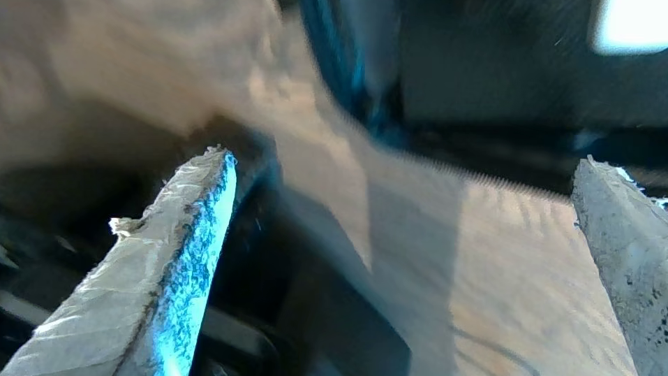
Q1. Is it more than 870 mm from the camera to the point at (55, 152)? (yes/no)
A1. No

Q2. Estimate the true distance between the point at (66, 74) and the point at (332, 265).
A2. 311 mm

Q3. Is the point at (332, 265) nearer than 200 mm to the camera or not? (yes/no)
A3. No

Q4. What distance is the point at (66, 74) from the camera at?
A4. 434 mm

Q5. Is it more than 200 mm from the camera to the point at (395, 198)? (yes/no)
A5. Yes

